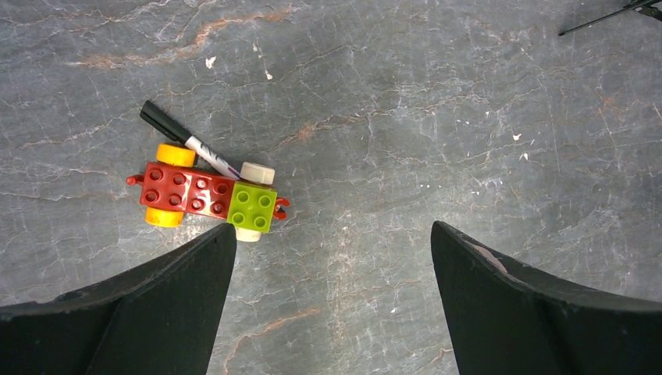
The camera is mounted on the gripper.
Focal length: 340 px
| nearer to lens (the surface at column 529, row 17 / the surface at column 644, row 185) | The surface at column 529, row 17 |
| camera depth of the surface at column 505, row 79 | 13.9 in |
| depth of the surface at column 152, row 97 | 10.4 in |
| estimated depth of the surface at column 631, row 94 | 15.8 in |
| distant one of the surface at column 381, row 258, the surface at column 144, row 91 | The surface at column 381, row 258 |
